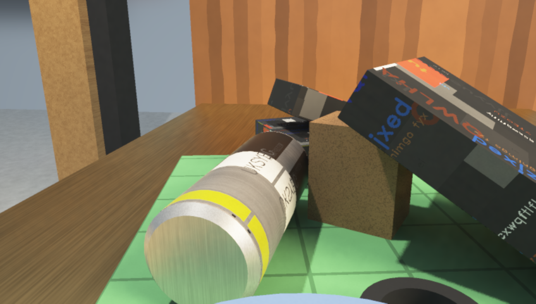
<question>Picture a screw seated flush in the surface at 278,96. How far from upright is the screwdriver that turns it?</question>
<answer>around 69 degrees</answer>
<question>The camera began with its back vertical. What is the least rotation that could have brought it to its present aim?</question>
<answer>around 16 degrees</answer>
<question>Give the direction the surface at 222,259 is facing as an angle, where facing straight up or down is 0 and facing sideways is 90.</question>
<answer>around 90 degrees</answer>
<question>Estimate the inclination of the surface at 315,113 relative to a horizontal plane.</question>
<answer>around 90 degrees</answer>
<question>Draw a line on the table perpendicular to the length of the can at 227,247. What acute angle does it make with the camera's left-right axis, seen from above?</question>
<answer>around 15 degrees</answer>
